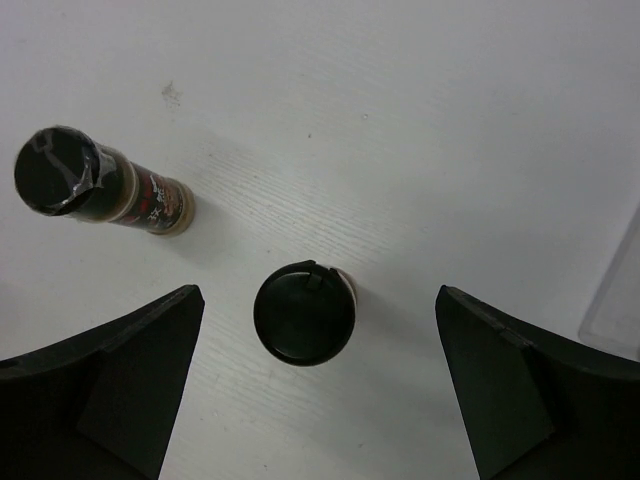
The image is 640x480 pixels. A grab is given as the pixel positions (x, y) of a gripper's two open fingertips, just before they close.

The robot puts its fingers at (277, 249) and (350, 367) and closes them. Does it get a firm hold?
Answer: Yes

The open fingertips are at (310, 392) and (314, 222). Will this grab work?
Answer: Yes

